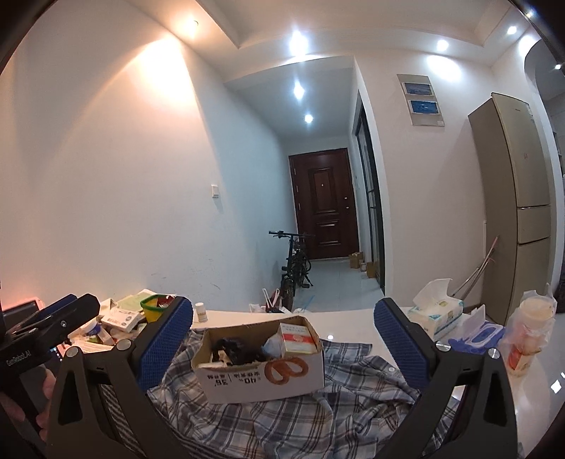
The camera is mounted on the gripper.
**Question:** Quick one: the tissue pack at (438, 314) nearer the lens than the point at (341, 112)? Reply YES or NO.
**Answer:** YES

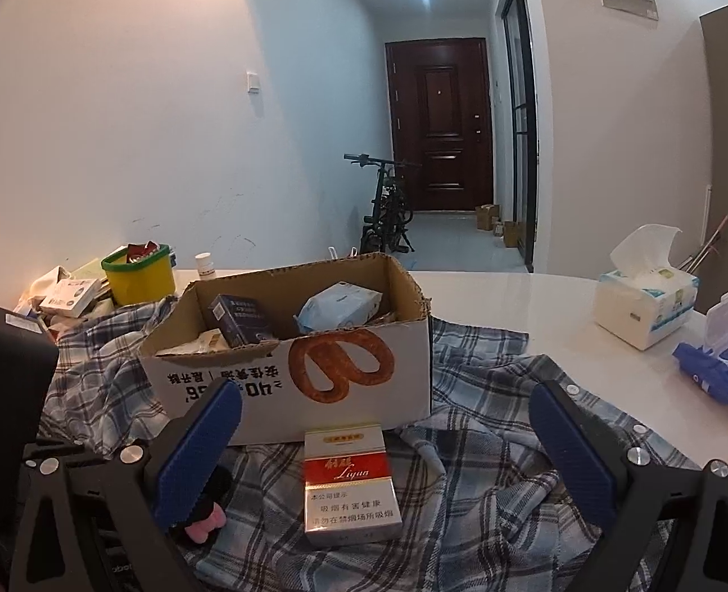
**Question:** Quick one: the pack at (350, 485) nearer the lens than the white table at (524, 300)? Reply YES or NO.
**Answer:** YES

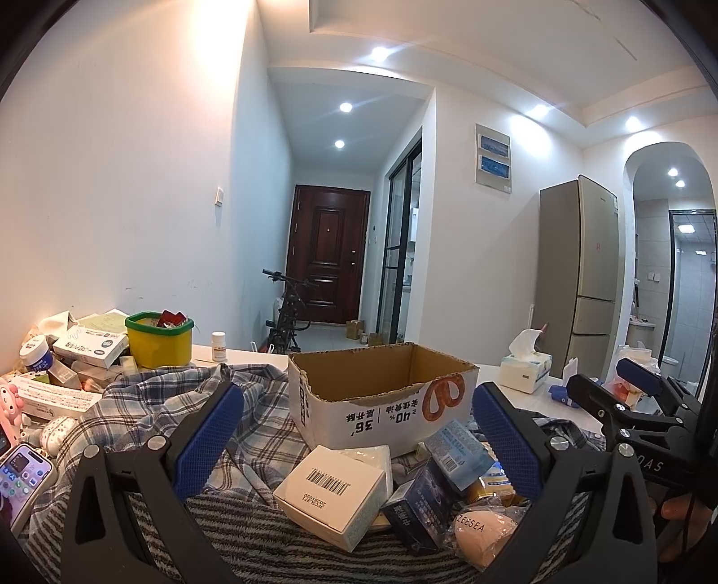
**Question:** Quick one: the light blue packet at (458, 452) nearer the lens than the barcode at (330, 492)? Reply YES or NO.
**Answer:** NO

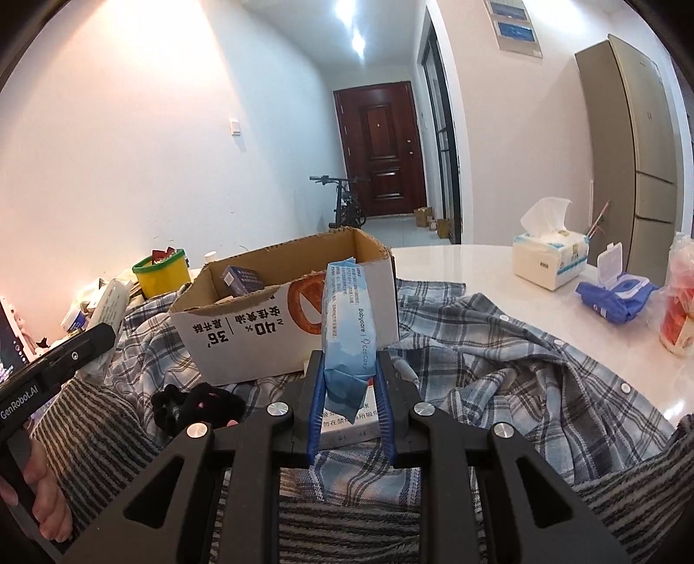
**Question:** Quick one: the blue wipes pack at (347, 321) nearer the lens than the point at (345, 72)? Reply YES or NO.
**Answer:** YES

